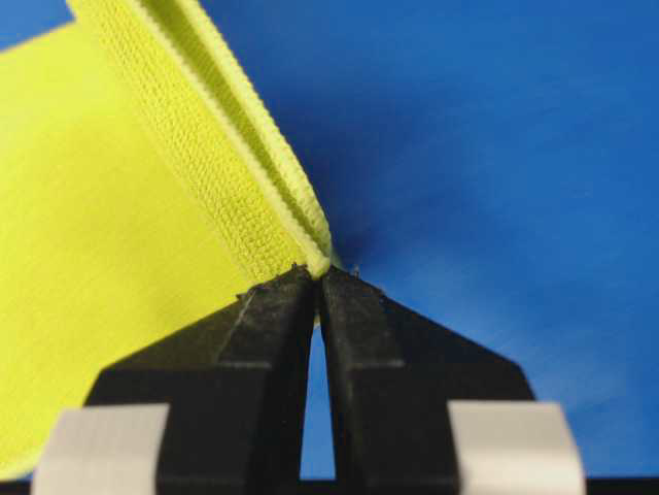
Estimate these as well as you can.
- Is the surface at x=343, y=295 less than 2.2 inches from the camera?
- No.
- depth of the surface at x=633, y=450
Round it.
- Estimated at 10 inches.
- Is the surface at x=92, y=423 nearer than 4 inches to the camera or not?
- Yes.
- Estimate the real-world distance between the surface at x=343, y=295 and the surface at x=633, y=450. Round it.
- I'd say 7 inches.
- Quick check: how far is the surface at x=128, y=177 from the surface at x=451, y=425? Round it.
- Approximately 7 inches.
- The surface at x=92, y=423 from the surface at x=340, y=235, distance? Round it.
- My estimate is 7 inches.
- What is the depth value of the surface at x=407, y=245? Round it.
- Depth: 10 inches.
